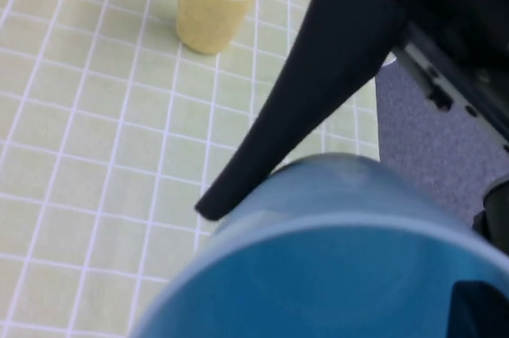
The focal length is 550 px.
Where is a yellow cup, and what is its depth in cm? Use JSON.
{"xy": [213, 16], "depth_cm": 56.8}
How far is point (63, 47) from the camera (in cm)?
55.5
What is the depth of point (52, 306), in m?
0.403
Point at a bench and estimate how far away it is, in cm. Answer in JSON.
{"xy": [81, 142], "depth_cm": 49.5}
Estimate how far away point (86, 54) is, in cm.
55.9
